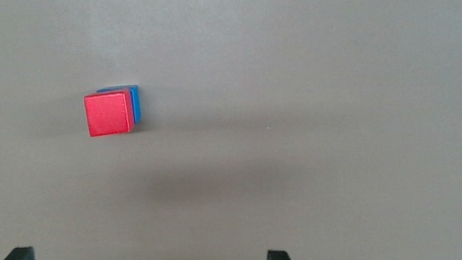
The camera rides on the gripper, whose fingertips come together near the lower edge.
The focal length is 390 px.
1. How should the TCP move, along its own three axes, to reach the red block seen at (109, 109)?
Left: 7.0 centimeters / up: 3.2 centimeters / forward: 30.5 centimeters
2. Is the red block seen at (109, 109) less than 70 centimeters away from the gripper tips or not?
Yep
